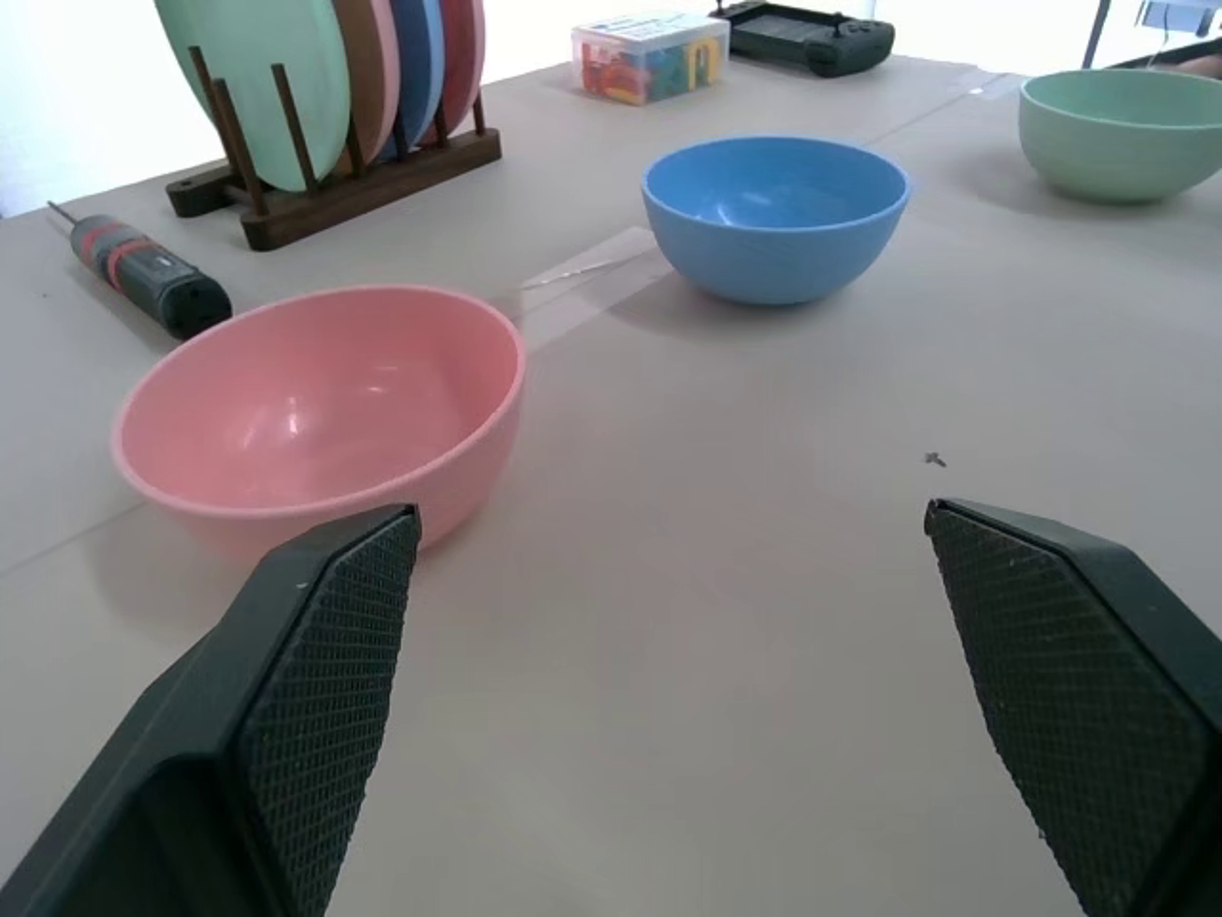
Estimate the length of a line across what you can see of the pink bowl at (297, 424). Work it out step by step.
Real size ≈ 13.5 cm
Edge pixels: (110, 439), (520, 408)
Apparent size = √((520 − 110)² + (439 − 408)²) = 411 px
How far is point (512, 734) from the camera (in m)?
0.20
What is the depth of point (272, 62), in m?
0.46
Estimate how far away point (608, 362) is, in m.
0.34
